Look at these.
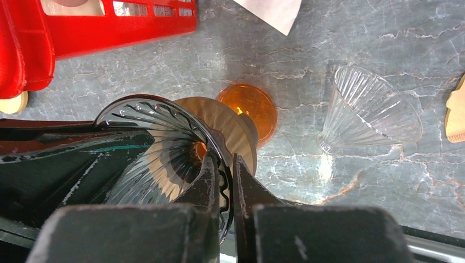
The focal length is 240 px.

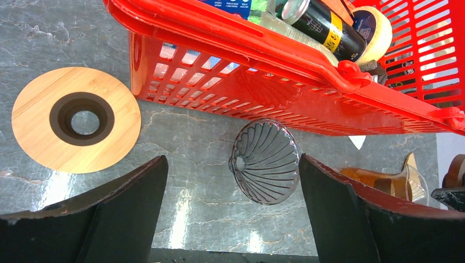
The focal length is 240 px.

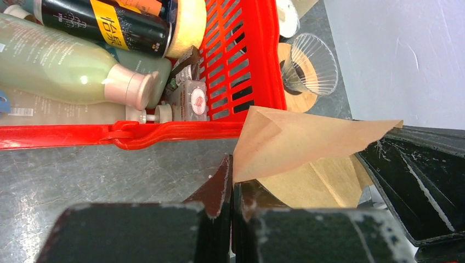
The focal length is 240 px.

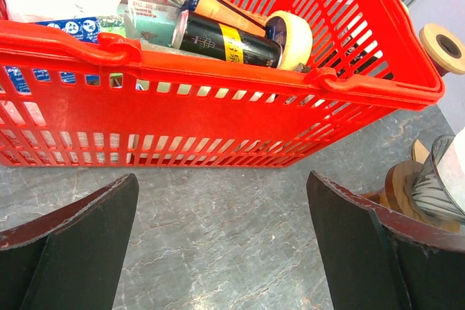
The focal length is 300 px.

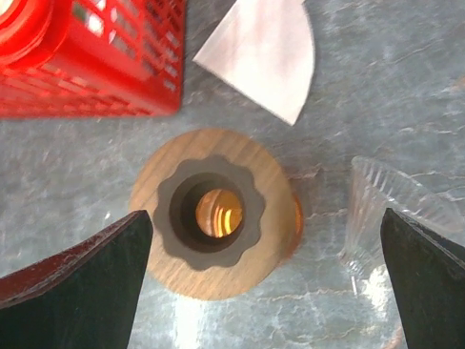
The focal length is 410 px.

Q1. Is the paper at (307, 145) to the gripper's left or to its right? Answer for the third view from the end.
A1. Right.

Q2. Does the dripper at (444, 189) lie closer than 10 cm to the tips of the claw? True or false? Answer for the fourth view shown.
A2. False.

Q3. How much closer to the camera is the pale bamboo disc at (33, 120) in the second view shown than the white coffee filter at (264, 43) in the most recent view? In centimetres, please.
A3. 15.5 cm.

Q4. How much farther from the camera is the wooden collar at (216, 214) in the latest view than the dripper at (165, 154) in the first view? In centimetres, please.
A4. 7.1 cm.

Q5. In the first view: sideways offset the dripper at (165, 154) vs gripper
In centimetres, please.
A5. 5.1 cm left.

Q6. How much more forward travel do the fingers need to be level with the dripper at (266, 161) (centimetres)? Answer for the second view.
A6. 11.8 cm.

